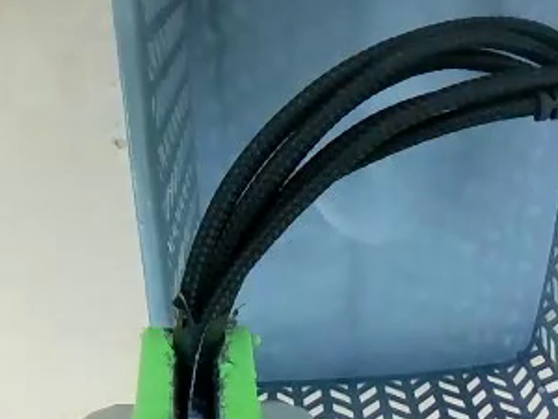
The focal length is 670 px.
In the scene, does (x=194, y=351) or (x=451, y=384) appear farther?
(x=451, y=384)

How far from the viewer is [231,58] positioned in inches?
12.48

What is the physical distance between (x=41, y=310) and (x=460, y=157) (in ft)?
0.824

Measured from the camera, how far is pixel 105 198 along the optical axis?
0.347 metres

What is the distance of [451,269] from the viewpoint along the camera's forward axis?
377 millimetres

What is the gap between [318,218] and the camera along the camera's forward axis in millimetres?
357

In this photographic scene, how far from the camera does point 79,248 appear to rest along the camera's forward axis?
1.175ft

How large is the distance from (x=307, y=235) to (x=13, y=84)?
0.567ft

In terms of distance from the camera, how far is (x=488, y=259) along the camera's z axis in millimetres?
376

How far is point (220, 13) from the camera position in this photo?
30.7 centimetres

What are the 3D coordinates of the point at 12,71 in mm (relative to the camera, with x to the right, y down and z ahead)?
(-133, -69, 314)

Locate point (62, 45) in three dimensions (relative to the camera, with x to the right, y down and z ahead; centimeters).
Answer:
(-10.5, -8.0, 31.1)

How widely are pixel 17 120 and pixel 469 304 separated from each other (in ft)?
0.901

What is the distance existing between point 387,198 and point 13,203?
201mm

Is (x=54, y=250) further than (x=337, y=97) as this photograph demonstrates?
Yes

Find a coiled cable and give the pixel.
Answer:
(410, 116)

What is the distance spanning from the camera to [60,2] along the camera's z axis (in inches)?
11.90

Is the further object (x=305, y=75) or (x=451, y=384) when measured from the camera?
(x=451, y=384)
